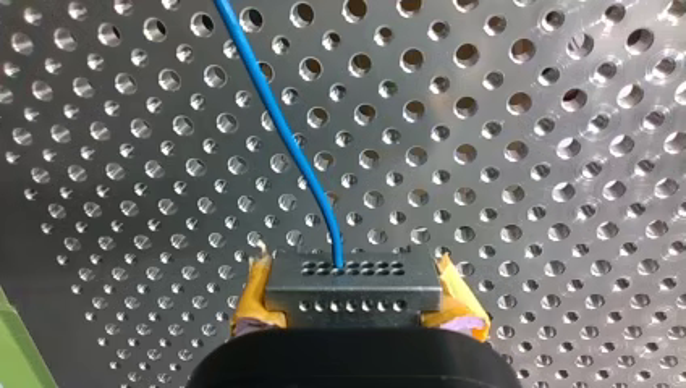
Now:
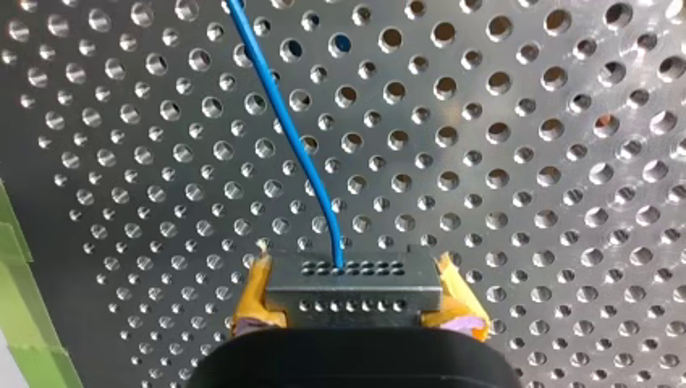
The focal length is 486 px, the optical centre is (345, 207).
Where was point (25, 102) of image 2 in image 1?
out of view
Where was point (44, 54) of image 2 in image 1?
out of view
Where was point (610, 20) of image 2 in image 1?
out of view
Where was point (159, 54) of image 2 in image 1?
out of view
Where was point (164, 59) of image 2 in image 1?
out of view
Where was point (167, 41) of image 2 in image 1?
out of view
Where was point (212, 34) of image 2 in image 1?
out of view
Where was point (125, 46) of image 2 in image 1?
out of view
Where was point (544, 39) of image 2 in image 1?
out of view
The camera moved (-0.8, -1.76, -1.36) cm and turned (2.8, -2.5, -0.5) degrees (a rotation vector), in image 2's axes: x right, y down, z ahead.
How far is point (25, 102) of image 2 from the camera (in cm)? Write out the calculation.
Same point in image 1: out of view, so can't triangulate
Depth ~ 23.0 cm
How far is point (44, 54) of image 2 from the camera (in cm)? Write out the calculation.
Same point in image 1: out of view, so can't triangulate
Depth ~ 21.7 cm
